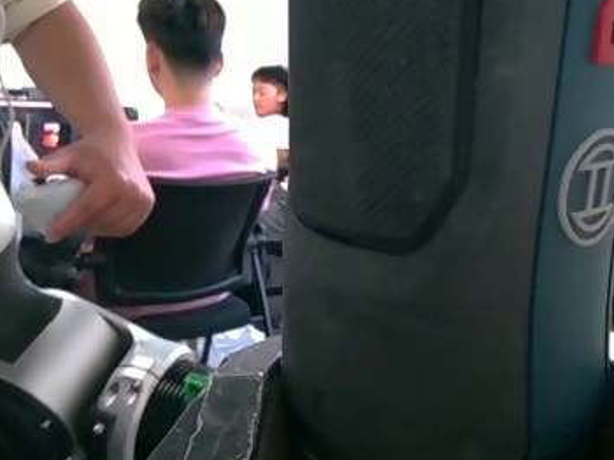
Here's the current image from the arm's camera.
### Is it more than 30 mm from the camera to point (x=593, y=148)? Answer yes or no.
yes

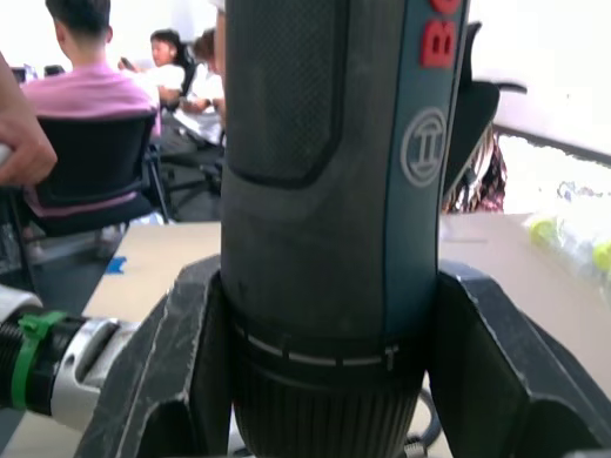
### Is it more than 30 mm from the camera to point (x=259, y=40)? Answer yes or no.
yes

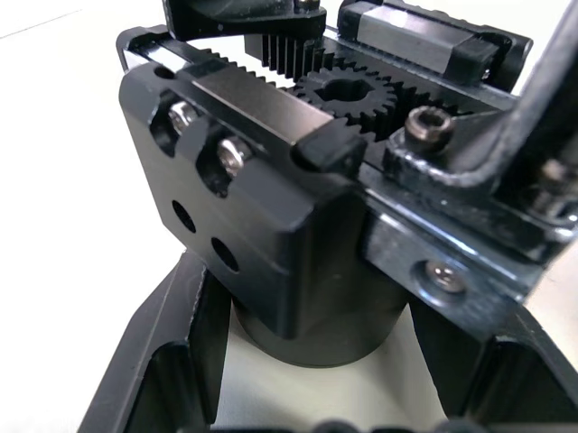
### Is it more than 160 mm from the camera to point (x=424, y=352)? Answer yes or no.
no

